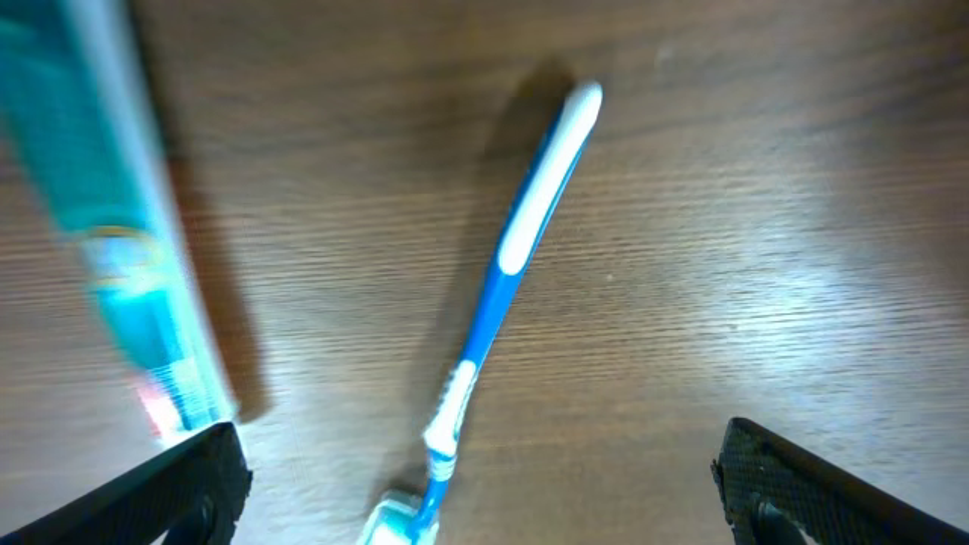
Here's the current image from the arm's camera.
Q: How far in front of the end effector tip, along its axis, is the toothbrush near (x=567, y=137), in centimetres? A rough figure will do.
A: The toothbrush near (x=567, y=137): 5 centimetres.
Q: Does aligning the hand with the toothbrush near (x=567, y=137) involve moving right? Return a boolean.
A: True
